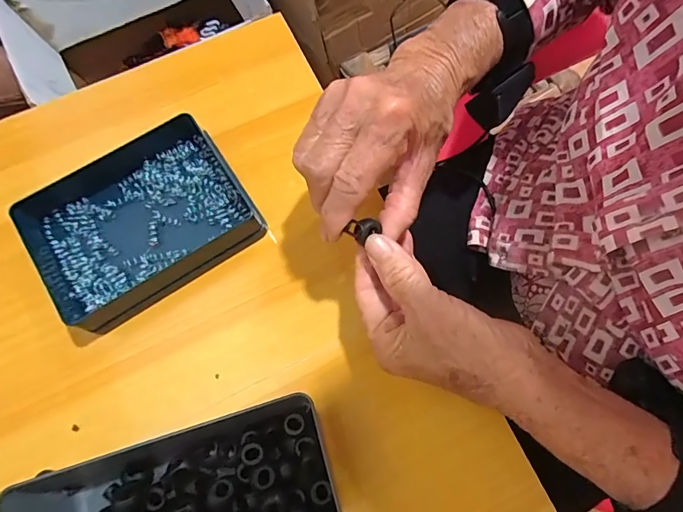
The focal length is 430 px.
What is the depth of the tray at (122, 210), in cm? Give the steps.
Edge pixels: (39, 277), (234, 173)
True span ~ 16.6 cm
Span in pixels = sqrt((234 - 39)**2 + (277 - 173)**2) = 221 px
Distance = focal length * true span / span in pixels = 430 * 16.6 / 221 = 32.3 cm
